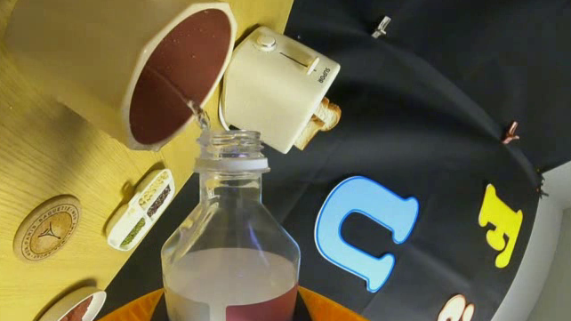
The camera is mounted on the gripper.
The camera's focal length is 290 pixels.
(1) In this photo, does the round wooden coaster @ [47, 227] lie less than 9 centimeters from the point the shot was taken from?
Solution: No.
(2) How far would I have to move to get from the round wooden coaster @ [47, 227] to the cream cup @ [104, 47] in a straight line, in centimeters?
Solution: 23.6 centimeters.
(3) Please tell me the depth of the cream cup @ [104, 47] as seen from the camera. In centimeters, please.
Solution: 6.9 centimeters.
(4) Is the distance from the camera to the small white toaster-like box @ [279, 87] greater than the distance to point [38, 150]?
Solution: Yes.
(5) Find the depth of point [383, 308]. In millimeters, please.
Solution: 720 millimeters.
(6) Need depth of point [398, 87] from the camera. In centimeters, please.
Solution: 101.7 centimeters.
